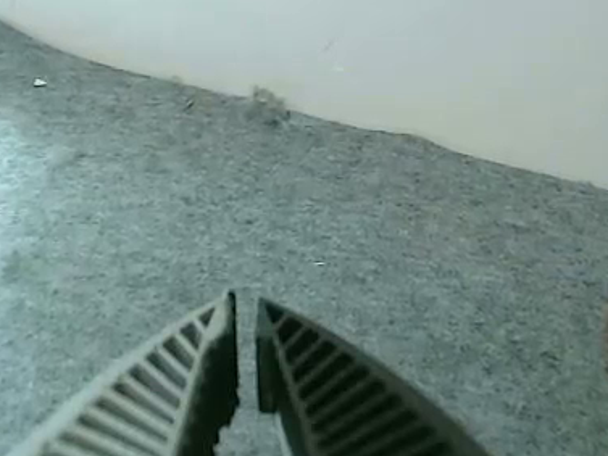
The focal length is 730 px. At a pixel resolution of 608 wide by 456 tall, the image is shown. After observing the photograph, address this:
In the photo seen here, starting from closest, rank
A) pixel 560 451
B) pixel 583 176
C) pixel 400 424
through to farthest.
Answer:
pixel 400 424 → pixel 560 451 → pixel 583 176

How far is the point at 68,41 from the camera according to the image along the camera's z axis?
58.7 cm

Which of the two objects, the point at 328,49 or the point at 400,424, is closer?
the point at 400,424

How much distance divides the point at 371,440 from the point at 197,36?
0.48 metres

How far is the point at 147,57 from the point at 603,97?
1.093 ft

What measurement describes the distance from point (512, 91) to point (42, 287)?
30.4 cm

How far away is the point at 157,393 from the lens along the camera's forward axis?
10.1 centimetres

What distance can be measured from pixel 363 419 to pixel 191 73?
49.3cm

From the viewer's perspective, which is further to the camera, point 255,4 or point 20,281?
point 255,4

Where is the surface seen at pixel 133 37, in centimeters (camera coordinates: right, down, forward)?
(-13.2, -14.7, 56.0)

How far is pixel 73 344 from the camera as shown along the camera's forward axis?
1.041 ft

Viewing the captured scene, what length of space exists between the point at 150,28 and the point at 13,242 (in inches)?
9.65

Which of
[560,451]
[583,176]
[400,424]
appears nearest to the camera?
[400,424]

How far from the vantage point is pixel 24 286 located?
1.112 ft

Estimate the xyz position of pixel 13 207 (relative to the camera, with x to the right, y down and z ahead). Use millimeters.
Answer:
(-151, -11, 382)

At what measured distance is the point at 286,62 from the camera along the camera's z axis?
51.7cm

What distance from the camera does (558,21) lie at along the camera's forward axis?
42.6cm

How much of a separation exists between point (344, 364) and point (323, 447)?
0.63 inches

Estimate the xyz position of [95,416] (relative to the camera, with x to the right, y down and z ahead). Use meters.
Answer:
(-0.027, 0.024, 0.097)

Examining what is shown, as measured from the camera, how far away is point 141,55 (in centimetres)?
56.5

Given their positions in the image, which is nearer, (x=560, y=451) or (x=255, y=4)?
(x=560, y=451)

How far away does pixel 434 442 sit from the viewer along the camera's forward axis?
8.9 centimetres

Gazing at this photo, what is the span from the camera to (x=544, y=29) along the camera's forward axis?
43.2 cm
